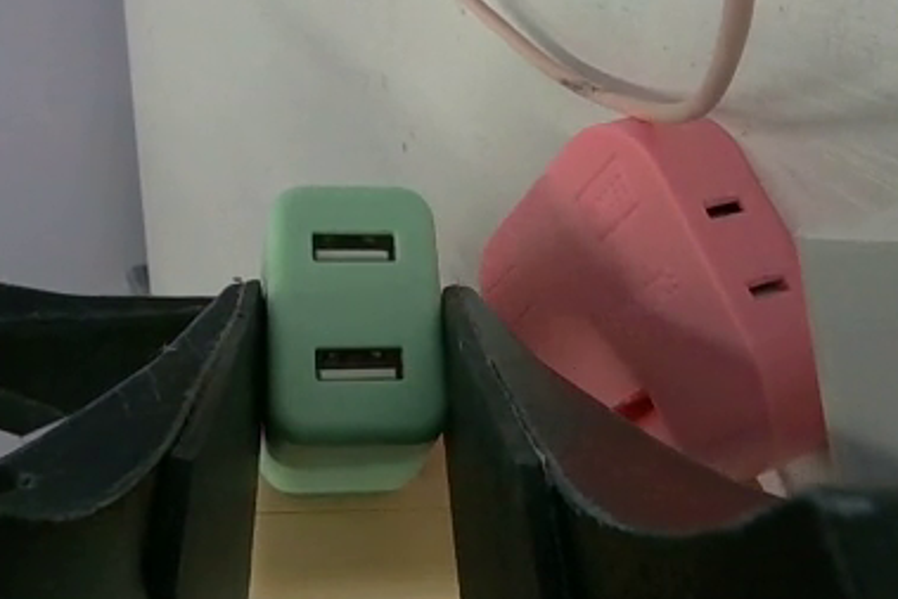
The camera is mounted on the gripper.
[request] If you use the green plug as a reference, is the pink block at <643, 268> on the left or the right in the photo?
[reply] Right.
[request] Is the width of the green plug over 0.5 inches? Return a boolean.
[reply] True
